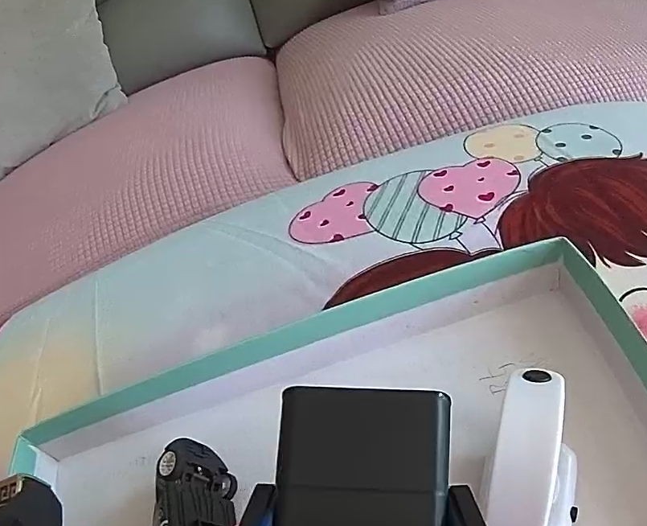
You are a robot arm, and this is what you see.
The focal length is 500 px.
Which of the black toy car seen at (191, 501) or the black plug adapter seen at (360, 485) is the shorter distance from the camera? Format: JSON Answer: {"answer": "black plug adapter"}
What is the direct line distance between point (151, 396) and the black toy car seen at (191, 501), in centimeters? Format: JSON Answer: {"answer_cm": 6.9}
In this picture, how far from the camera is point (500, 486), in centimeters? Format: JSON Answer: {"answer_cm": 12.0}
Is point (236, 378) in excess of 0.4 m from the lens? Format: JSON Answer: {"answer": false}
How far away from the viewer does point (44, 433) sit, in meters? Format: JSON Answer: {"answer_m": 0.221}
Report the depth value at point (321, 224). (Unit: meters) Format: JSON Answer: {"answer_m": 0.307}
